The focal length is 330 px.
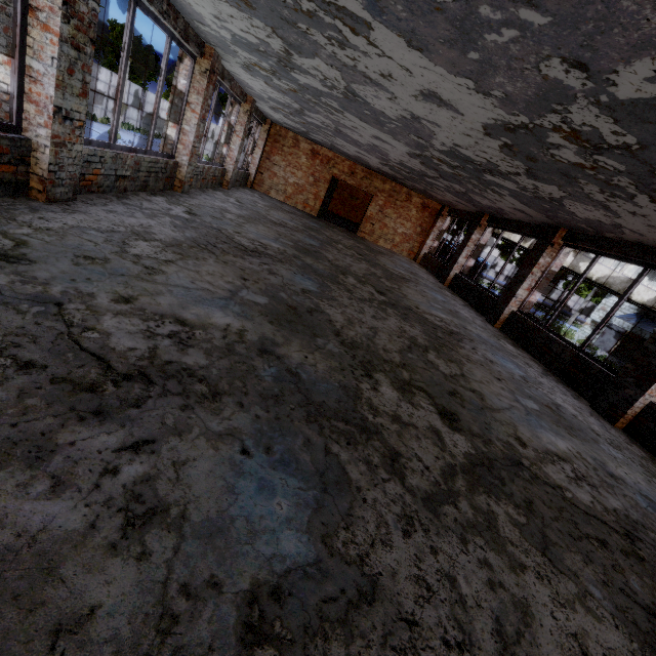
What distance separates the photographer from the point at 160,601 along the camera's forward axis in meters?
1.29

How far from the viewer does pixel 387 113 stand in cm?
604

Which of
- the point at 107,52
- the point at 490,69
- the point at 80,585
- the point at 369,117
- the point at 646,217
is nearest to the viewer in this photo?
the point at 80,585

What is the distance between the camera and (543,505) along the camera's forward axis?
2.90 m

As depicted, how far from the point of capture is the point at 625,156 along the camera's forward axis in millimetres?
3609

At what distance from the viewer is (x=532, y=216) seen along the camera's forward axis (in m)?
9.37

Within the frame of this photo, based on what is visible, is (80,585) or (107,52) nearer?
(80,585)

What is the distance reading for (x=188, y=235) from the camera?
555 centimetres

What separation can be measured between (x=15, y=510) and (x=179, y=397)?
0.99 metres

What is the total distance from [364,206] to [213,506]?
26823mm

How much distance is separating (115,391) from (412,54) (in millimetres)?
4333

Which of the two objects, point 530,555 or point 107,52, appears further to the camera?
point 107,52

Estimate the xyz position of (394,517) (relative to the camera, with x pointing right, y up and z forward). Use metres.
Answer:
(0.43, -1.22, 2.12)

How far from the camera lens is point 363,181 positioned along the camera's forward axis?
1712 cm

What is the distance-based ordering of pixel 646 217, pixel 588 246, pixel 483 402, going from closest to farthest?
1. pixel 483 402
2. pixel 646 217
3. pixel 588 246

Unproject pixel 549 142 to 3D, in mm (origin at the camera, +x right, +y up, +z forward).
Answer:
(2809, 2342, 4152)

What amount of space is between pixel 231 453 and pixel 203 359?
38.8 inches

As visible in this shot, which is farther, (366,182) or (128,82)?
(128,82)

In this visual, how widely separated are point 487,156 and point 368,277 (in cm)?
384

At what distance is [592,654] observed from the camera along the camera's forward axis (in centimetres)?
184

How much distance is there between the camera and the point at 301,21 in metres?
3.99

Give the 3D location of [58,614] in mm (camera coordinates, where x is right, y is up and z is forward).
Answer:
(-939, -1000, 1145)

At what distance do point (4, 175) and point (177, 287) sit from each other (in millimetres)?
2425
